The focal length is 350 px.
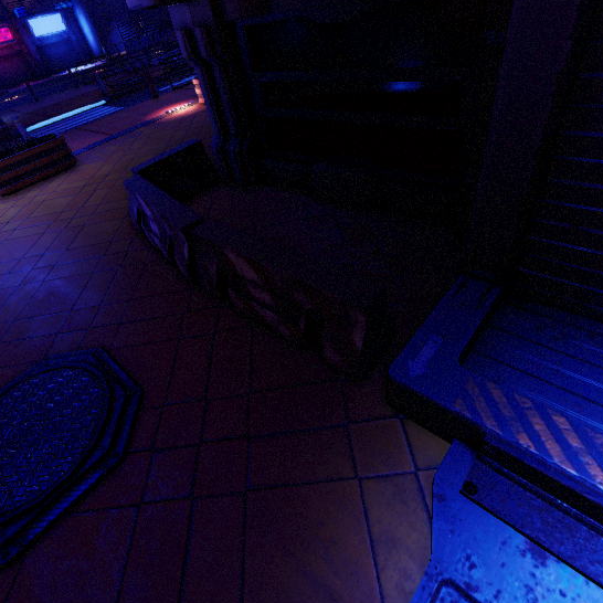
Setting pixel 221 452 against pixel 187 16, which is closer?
pixel 221 452

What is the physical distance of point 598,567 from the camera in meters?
2.15

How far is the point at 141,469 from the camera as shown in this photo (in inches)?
121

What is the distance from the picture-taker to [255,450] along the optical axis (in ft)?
10.1

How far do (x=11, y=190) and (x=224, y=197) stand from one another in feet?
21.4

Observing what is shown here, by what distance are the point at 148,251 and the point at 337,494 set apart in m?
4.69

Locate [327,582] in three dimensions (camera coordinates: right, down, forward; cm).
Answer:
(16, 182, 238)

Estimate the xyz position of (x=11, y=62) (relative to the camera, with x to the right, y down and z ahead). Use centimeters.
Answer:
(-2925, -2410, 3313)

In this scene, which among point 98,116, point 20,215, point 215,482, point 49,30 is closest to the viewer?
point 215,482

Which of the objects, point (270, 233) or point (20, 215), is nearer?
point (270, 233)

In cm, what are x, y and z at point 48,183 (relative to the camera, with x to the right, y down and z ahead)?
(-684, -317, 904)

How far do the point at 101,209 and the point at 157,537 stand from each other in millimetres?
6729

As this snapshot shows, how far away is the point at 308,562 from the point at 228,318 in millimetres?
2574

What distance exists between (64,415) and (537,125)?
15.6 ft

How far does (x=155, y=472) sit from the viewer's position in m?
3.05

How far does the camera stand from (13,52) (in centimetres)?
3288

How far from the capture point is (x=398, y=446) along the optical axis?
9.64ft

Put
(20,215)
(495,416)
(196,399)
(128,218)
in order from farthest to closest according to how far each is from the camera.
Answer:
(20,215) → (128,218) → (196,399) → (495,416)

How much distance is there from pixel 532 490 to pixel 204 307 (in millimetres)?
3625

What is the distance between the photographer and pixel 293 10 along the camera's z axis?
4584 millimetres

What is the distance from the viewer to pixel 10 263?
6161mm

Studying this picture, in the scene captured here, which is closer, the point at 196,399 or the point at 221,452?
the point at 221,452

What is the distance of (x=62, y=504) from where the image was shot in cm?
292
